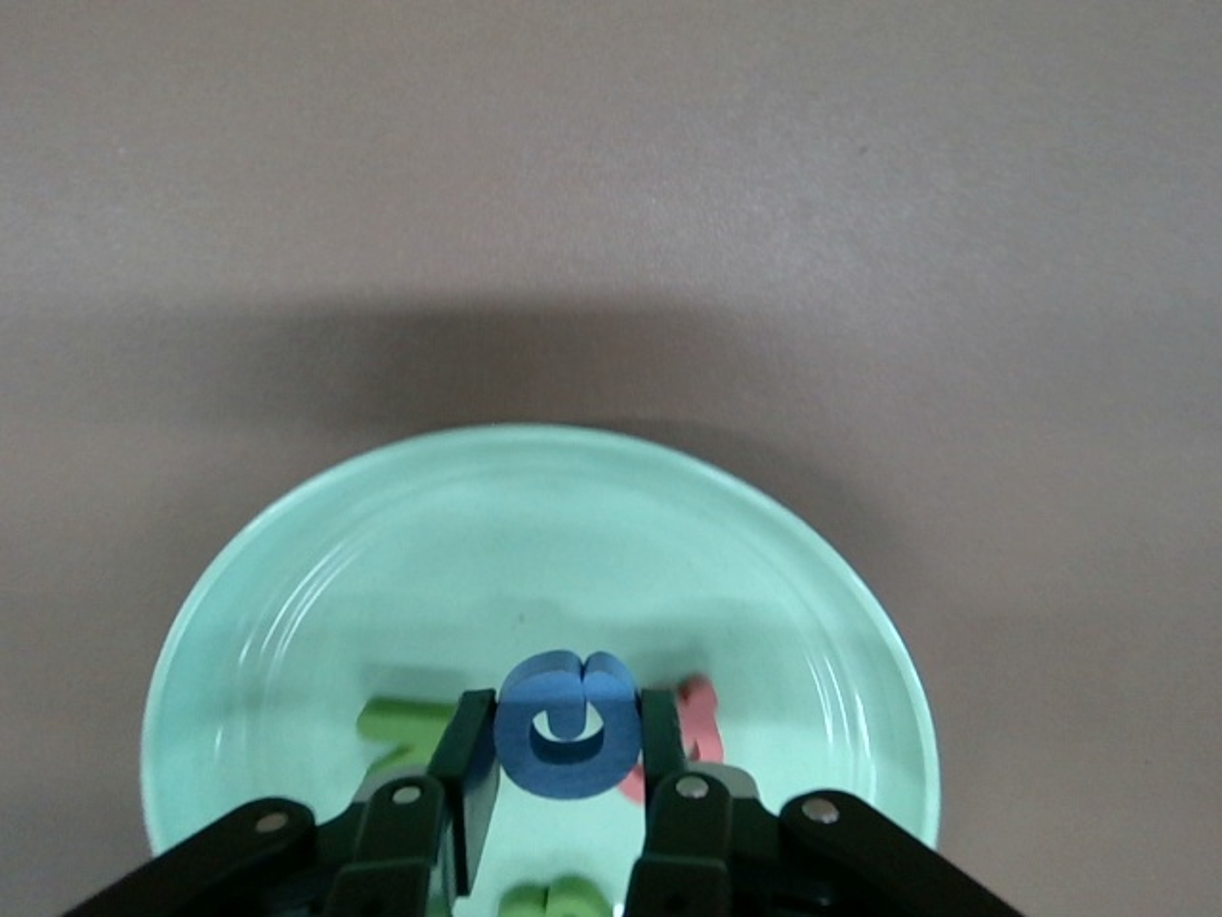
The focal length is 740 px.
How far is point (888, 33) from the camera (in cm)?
16.5
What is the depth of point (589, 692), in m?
0.145
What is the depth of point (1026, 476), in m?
0.186
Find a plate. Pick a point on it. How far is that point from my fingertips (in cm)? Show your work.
Where the fingertips would meet: at (566, 730), depth ≈ 16.4 cm
Plate: at (443, 558), depth ≈ 19.3 cm
Ahead = object depth - fingertip depth = 19.3 - 16.4 = 2.9 cm
Right of the fingertips ≈ -3.4 cm
Down from the fingertips ≈ -3.4 cm
Total distance = √(ahead² + right² + down²) = √(2.9² + (-3.4)² + (-3.4)²) = 5.6 cm
